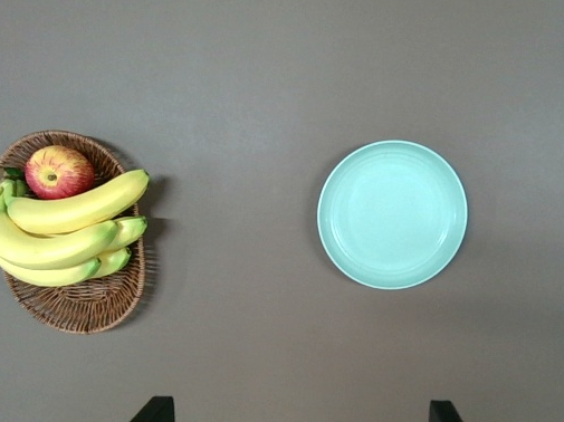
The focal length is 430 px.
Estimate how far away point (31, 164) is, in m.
0.530
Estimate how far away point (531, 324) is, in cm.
62.6
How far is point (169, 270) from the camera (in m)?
0.625
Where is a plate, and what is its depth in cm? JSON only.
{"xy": [391, 217], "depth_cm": 59.6}
